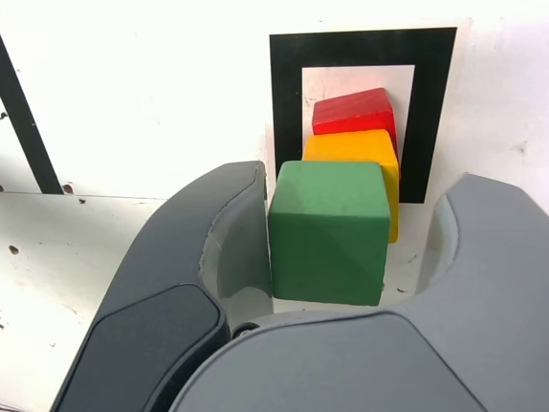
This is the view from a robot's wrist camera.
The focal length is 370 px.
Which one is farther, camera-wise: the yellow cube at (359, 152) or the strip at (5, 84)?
the strip
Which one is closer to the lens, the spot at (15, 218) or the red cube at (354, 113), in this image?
the red cube at (354, 113)
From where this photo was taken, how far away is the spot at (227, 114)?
23.3 centimetres
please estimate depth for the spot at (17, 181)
28.5 centimetres
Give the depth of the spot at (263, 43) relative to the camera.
20.7 centimetres
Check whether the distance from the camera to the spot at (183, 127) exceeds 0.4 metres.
no
